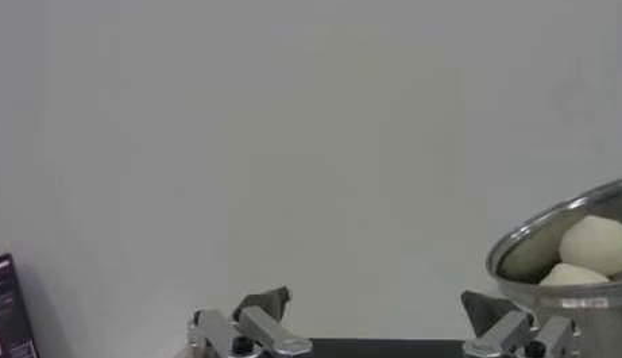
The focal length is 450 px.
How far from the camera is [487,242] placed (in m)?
0.69

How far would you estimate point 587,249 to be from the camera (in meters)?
0.45

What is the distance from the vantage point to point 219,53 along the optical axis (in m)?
0.78

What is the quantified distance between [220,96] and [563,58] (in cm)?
56.2

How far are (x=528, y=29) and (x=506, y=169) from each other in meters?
0.23

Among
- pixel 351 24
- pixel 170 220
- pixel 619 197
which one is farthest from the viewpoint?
pixel 170 220

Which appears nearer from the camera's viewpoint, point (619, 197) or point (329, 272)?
point (619, 197)

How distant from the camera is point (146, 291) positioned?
2.630 ft

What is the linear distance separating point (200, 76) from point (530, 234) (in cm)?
57.8

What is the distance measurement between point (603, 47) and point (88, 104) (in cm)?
86.2

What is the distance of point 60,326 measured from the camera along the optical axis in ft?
2.72

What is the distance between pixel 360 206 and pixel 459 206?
0.528ft

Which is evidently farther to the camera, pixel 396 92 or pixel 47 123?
pixel 47 123

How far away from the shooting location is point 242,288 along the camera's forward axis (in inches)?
30.34

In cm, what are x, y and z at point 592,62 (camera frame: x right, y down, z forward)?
(44.5, -18.4, 66.2)

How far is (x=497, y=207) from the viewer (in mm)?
692

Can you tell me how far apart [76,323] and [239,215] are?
35.7 cm

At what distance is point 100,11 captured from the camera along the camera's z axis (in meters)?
0.81

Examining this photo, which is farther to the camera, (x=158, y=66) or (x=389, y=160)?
(x=158, y=66)

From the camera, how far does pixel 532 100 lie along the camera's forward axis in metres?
0.68

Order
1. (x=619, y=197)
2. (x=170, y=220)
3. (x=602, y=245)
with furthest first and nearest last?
(x=170, y=220), (x=619, y=197), (x=602, y=245)

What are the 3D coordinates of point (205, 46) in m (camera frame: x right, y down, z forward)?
(-0.174, -0.222, 0.779)

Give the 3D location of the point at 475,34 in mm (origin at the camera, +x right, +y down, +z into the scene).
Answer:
(265, -231, 696)
